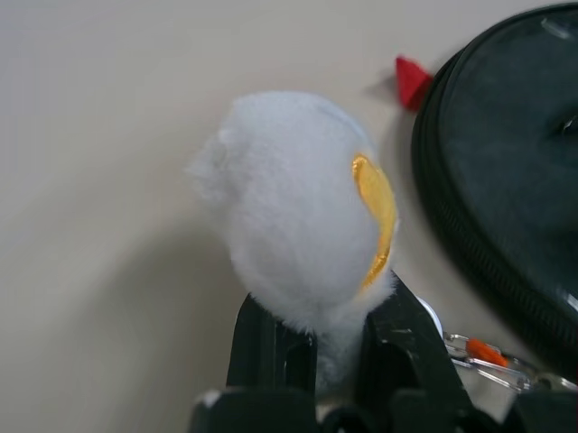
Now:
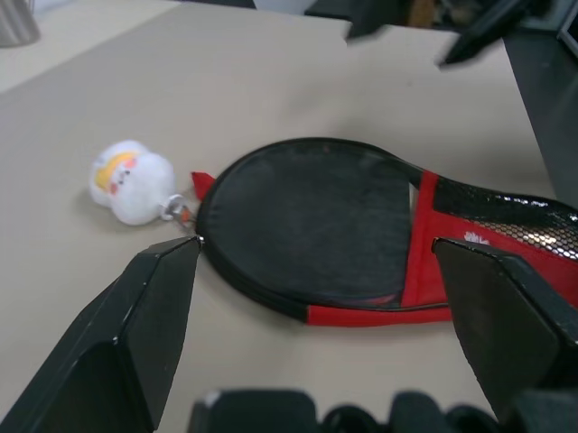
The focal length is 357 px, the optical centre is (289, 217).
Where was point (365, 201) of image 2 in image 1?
out of view
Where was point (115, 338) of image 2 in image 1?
on the gripper
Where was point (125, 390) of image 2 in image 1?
on the gripper
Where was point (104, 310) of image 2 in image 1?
on the gripper
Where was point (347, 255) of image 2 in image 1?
out of view
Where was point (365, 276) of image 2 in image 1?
out of view
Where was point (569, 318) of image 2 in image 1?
on the gripper
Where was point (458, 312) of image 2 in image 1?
on the gripper
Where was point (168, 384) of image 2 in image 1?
on the gripper
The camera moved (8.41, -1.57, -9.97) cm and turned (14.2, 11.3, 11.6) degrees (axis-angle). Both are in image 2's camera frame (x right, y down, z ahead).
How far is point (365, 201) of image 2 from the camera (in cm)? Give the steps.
Same point in image 1: out of view, so can't triangulate
Depth by eye ~ 28.5 cm
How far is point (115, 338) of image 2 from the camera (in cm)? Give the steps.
Same point in image 1: it moves with the camera, so can't triangulate
Depth by eye ~ 5.8 cm
